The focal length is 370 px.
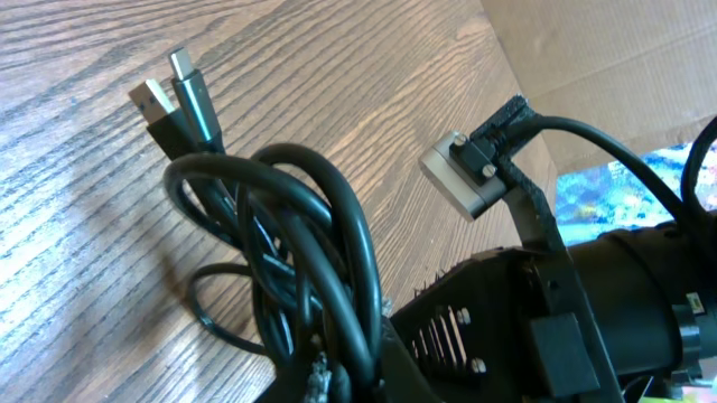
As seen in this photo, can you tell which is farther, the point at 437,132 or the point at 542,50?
the point at 542,50

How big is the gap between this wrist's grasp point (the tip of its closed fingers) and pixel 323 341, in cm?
2.2

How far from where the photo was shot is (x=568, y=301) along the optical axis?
0.406 feet

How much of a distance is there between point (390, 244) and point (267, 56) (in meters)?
0.182

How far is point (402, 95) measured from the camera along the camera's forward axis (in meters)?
0.408

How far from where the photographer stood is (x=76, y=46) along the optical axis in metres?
0.176

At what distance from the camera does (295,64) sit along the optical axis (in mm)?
289

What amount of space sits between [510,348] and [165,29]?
9.75 inches

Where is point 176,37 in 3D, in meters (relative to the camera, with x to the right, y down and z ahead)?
(-0.110, -0.099, 0.217)

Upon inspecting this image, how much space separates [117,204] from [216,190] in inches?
3.17

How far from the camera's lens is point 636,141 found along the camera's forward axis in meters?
0.791

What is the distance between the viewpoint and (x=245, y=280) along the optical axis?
211mm

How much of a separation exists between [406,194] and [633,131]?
2.314 ft

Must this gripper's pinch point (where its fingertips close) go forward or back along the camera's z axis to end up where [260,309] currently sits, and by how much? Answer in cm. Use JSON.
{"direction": "forward", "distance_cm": 5.1}

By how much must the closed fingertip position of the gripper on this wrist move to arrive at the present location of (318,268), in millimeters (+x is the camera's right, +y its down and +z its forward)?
(-8, -19, -16)

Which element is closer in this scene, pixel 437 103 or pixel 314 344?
pixel 314 344

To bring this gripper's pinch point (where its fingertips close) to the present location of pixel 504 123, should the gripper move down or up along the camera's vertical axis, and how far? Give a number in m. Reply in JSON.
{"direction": "up", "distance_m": 0.069}

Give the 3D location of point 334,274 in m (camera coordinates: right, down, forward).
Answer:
(-0.005, 0.016, 0.080)

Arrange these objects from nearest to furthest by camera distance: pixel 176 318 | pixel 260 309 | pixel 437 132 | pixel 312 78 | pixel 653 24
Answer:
pixel 260 309
pixel 176 318
pixel 312 78
pixel 437 132
pixel 653 24

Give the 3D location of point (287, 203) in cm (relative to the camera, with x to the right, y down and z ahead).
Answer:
(-1.6, 0.0, 8.2)

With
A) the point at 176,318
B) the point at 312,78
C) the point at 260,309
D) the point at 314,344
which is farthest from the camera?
the point at 312,78

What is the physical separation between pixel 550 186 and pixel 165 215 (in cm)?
81.0

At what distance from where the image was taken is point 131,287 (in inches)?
6.59

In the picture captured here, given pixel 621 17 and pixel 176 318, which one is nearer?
pixel 176 318

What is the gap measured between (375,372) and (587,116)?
36.04 inches

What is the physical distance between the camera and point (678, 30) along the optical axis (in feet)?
2.153

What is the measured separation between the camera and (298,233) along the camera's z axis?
8.2 centimetres
